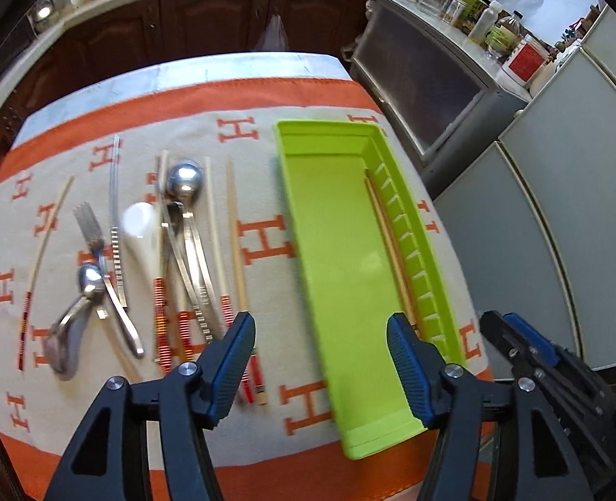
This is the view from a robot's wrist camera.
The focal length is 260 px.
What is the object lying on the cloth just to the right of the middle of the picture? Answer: It is a bright green rectangular tray.
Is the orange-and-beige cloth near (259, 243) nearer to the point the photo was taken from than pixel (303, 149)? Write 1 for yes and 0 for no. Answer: 1
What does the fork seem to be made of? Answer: Shiny metal
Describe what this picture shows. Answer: A two-fingered black gripper is held over a cloth-covered table with chopsticks, spoons and a fork on the left and a green tray holding a pair of chopsticks on the right.
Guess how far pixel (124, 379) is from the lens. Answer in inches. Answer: 2.5 inches
